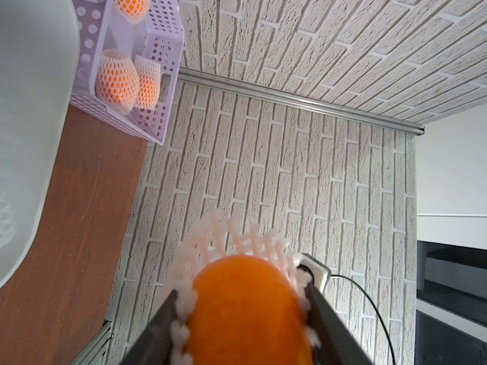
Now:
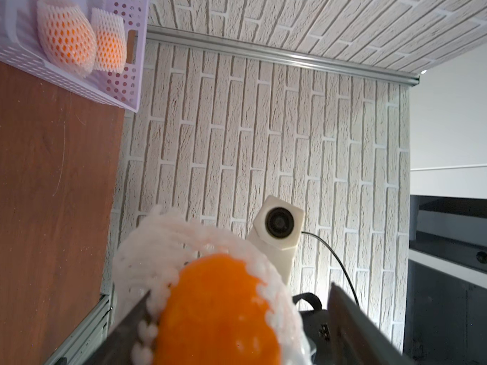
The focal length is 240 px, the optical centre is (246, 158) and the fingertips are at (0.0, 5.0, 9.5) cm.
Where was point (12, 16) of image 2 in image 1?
[94, 75]
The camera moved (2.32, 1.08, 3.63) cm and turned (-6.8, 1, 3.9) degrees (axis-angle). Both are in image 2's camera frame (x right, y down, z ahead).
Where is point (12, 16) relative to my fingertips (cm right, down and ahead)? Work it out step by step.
Same point in image 1: (94, 75)
Lens distortion: small
With the camera's turn undone = (94, 75) rotated by (6.8, -1, -3.9) degrees = (74, 52)
Shift in x = 74 - 12 = 62 px
Pixels from centre = 74 - 246 = -172 px
Depth = (focal length * move right - pixels from centre * move ahead) / shift = (240 * 2.32 - (-172) * 3.63) / 62 = (556.8 - (-624.36)) / 62 = 1181.16 / 62 = 19.1 cm
Right of the camera: about -18.6 cm
Down from the camera: about -10.7 cm
From the fingertips = (right, down, depth) - fingertips = (-18.6, -10.7, 19.1) - (0.0, 5.0, 9.5) = (-18.6, -15.7, 9.6) cm
Would closing now pinch that exact spot? no
